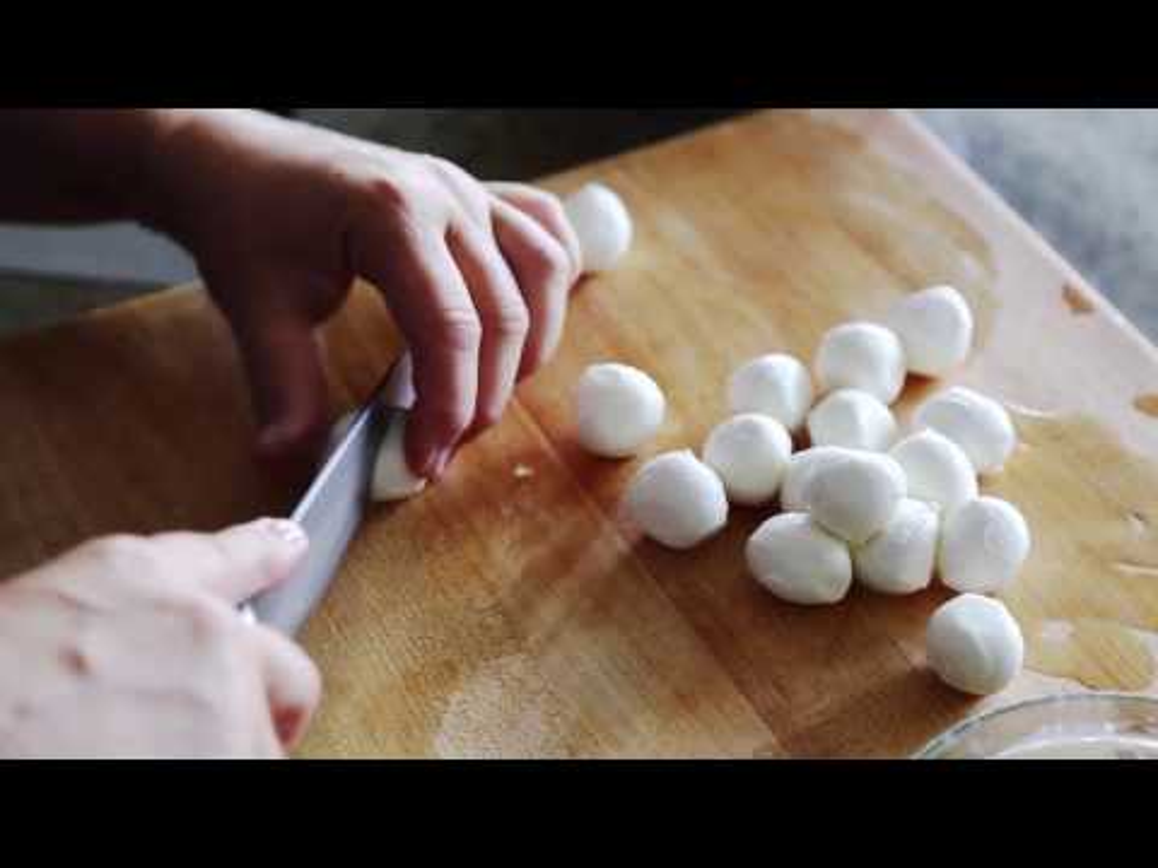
In this photo, of the knife located at 336,505 and the spot at 876,150, the one closer to the camera is the knife located at 336,505.
The camera is separated from the spot at 835,232 by 710 millimeters.
The distance from the camera to the white cheese ball located at 799,560 comes out to 596 millimeters.
